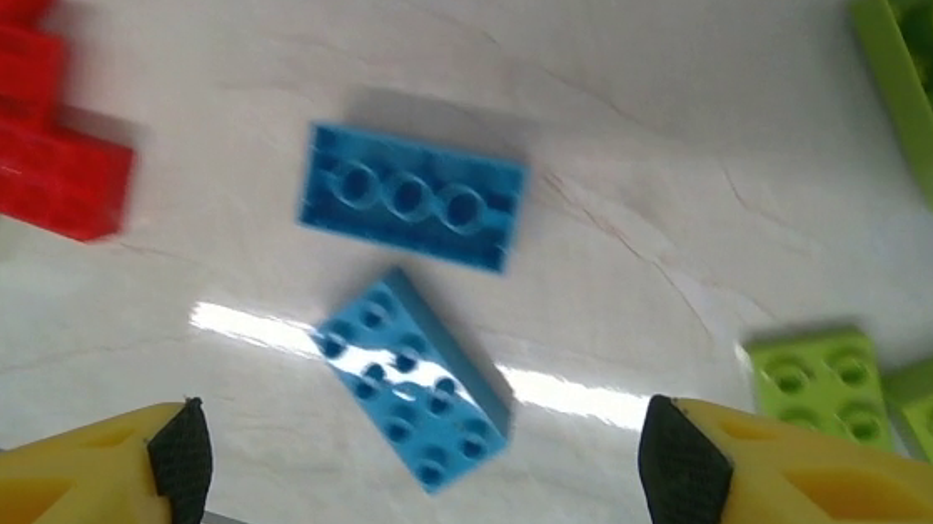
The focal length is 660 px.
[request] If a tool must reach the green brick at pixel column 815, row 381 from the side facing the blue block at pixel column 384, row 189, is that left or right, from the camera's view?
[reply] Left.
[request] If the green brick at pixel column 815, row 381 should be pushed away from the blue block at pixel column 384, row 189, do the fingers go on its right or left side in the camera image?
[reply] Left.
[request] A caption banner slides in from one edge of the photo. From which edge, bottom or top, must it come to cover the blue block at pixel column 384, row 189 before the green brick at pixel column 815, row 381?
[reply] Top.
